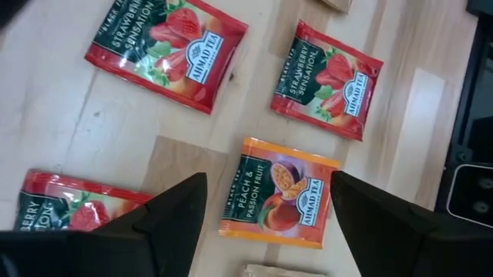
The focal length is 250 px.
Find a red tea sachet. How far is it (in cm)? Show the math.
Pixel: (165, 43)
Endpoints: (107, 15), (225, 67)
Apparent span = √((225 − 107)² + (67 − 15)²) = 129 px
Actual span ≈ 7.3 cm
Depth = focal length × actual span / apparent span = 250 × 7.3 / 129 = 14.1 cm
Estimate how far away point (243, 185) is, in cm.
16.3
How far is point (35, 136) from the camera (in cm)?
13.4
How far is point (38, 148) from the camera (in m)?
0.13
